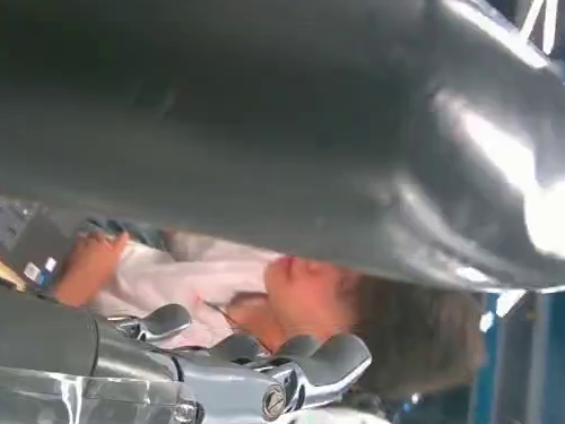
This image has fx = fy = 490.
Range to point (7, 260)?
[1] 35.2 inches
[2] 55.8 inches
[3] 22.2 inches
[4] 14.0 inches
3
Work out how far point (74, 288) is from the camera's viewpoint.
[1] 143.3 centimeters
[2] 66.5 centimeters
2
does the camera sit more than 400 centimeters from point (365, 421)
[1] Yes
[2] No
2
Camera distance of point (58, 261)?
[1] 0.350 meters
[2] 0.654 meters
2
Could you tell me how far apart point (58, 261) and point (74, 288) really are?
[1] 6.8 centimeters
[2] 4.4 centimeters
2
